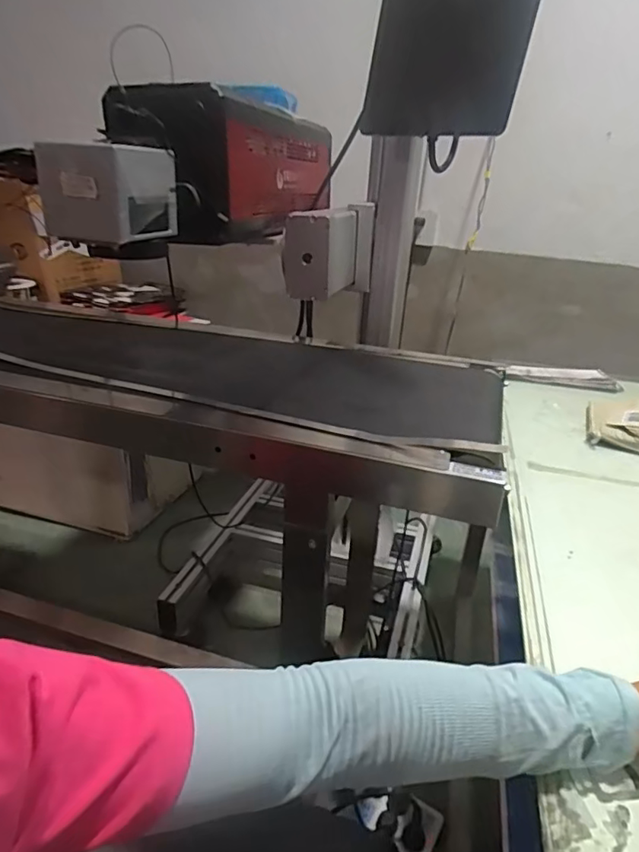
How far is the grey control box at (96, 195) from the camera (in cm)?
59.1
